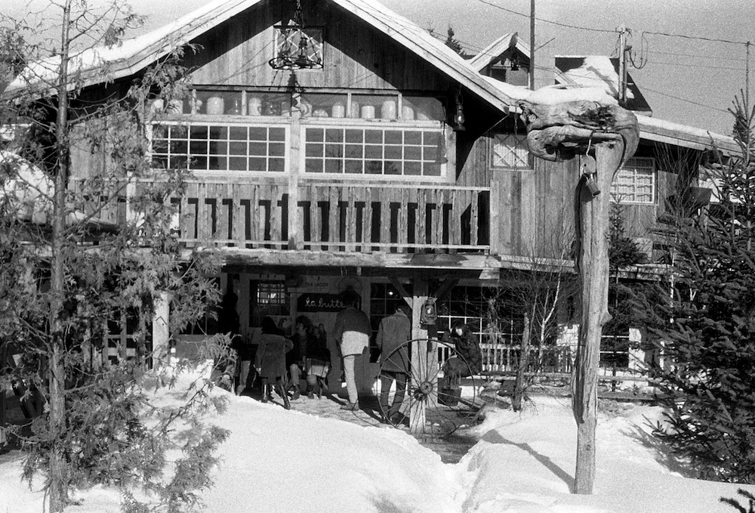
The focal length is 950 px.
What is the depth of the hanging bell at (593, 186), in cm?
891.4
